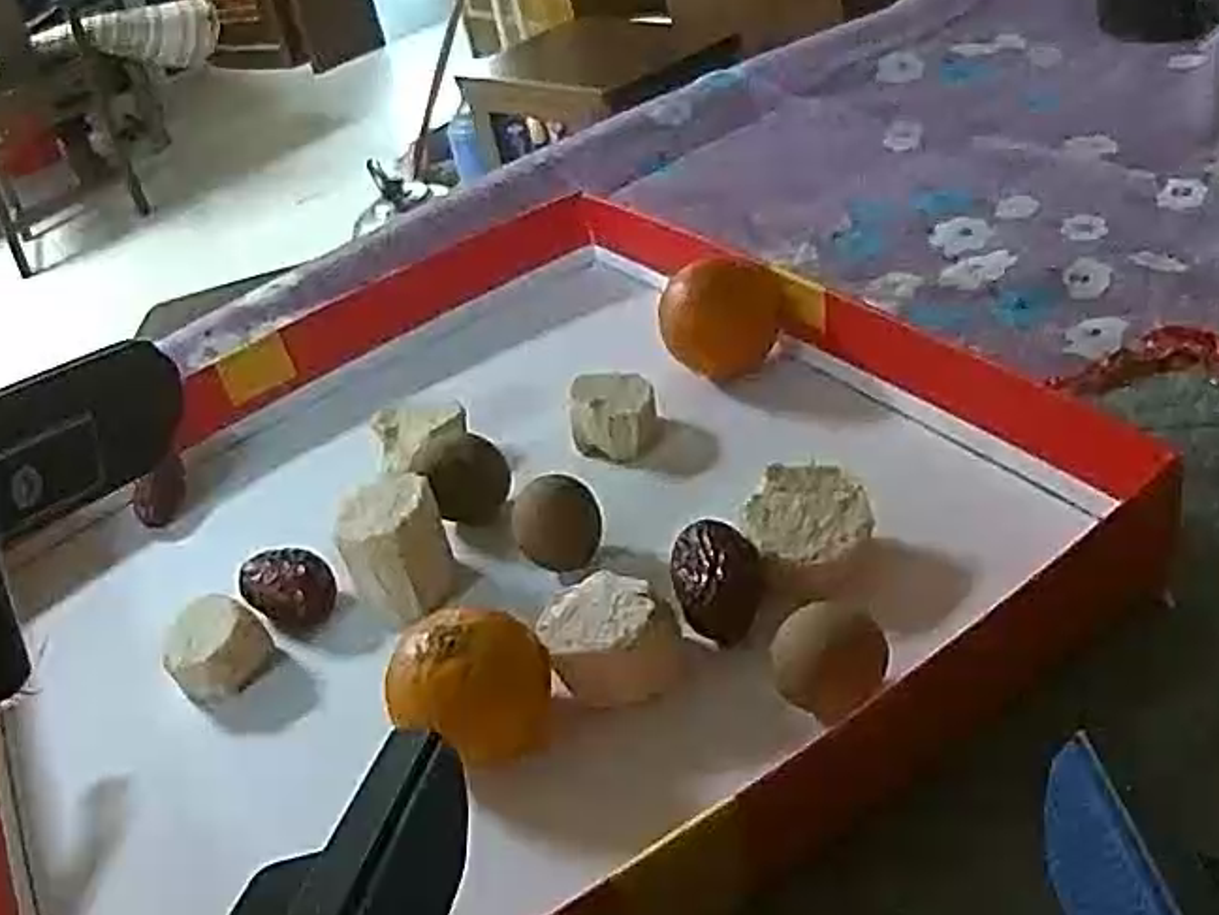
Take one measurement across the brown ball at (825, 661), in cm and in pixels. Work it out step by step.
Actual size ≈ 2.3 cm
Endpoints: (799, 707), (857, 608)
Apparent size = sqrt((857 - 799)^2 + (707 - 608)^2) = 115 px
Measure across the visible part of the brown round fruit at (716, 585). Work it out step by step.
Actual size ≈ 2.7 cm
Endpoints: (716, 520), (716, 642)
Apparent size = 642 - 520 = 122 px
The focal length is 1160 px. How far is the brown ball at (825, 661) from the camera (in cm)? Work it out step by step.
Distance = focal length * actual size / apparent size = 1160 * 2.3 / 115 = 23.2 cm
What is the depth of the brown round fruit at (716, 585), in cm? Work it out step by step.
Distance = focal length * actual size / apparent size = 1160 * 2.7 / 122 = 25.7 cm
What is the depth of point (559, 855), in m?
0.213
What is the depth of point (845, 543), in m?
0.254
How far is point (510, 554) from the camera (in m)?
0.288
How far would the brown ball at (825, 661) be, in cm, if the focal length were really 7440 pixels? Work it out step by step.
Distance = focal length * actual size / apparent size = 7440 * 2.3 / 115 = 148.8 cm
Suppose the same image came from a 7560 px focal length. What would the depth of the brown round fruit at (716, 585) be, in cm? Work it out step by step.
Distance = focal length * actual size / apparent size = 7560 * 2.7 / 122 = 167.3 cm
